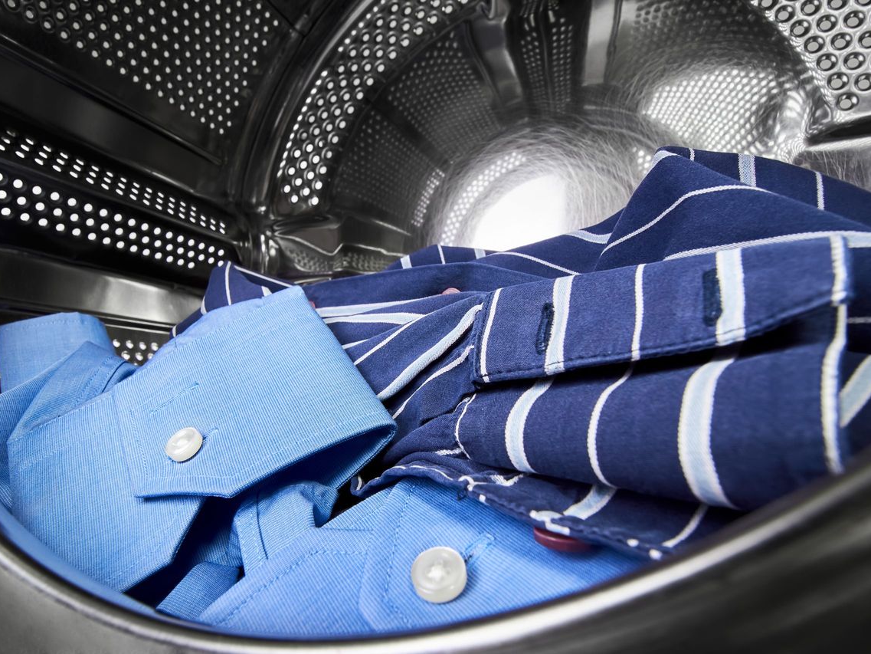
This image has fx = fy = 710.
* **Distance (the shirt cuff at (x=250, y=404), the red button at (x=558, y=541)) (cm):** 11.7
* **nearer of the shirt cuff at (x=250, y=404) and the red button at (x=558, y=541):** red button
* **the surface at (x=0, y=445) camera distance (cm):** 25.3
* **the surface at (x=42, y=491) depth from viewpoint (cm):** 23.5
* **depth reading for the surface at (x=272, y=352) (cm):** 25.7
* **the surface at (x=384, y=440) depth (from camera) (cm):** 24.5
